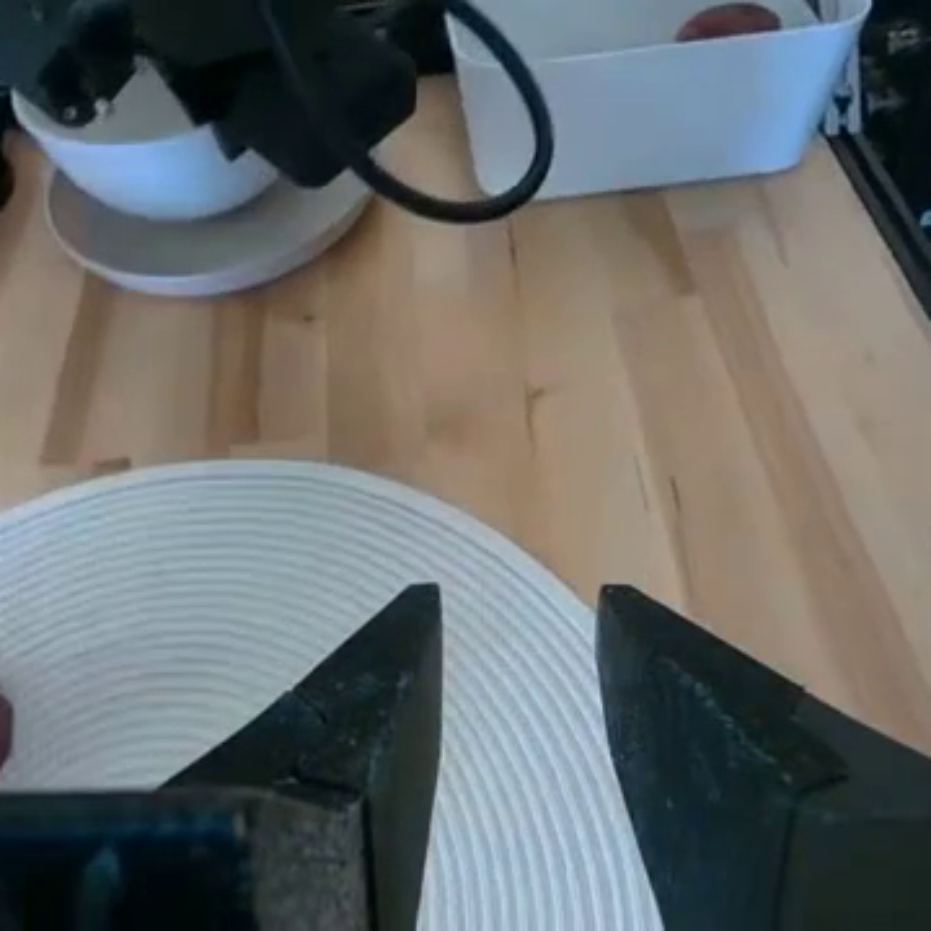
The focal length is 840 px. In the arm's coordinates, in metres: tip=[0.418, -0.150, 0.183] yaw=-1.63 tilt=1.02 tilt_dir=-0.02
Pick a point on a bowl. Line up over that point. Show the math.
Bowl: at (146, 159)
Where the gripper would land: (513, 910)
Gap right in the image ~ -0.153 m
Gap up in the image ~ 0.293 m
Image right, in the arm's axes = (cos(yaw), sin(yaw)) = (cos(-1.63), sin(-1.63)) = (-0.059, -0.998)
Image up, in the arm's axes = (-sin(yaw), cos(yaw)) = (0.998, -0.059)
Move = gap right * image right + gap up * image up = -0.153 * (-0.059, -0.998) + 0.293 * (0.998, -0.059) = (0.301, 0.135) m
New position = tip + move = (0.418, -0.150) + (0.301, 0.135) = (0.719, -0.015) m
Distance to move = sqrt(0.301**2 + 0.135**2) = 0.330 m
Lined up already (within 0.02 m)? 0.330 >= 0.02, so no
